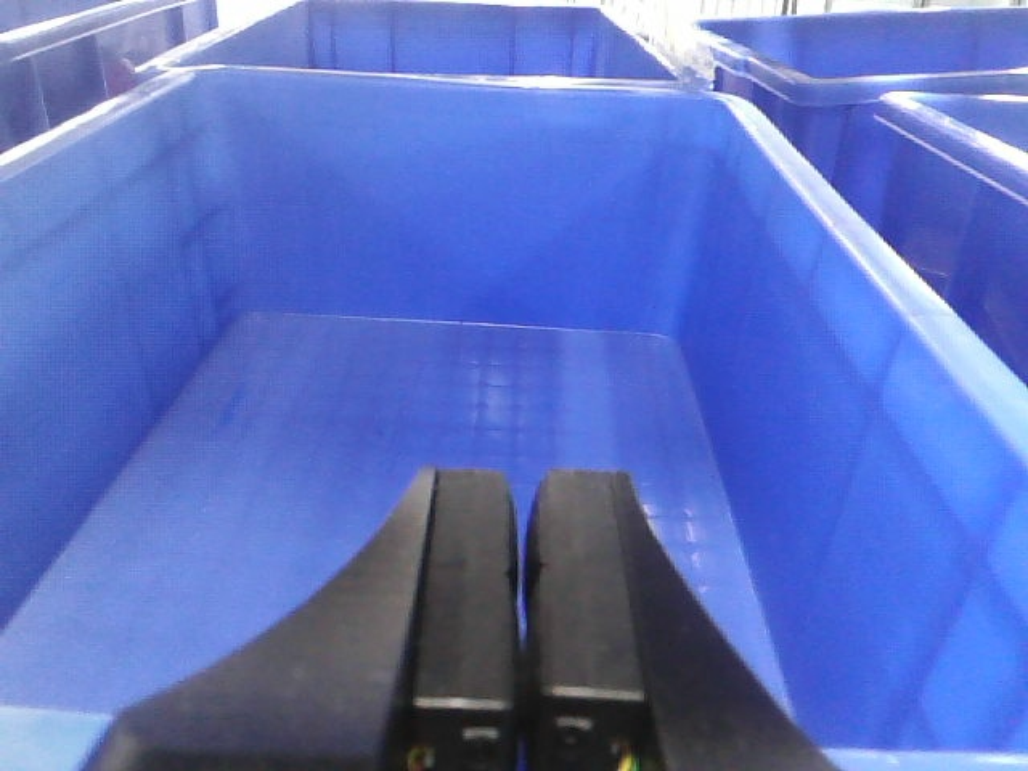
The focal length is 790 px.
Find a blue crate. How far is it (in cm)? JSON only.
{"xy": [412, 39], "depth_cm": 91.3}
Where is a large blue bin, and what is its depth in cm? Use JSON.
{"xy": [636, 288], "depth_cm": 50.5}
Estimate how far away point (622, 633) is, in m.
0.08
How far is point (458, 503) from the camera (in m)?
0.10
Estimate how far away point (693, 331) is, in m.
0.47
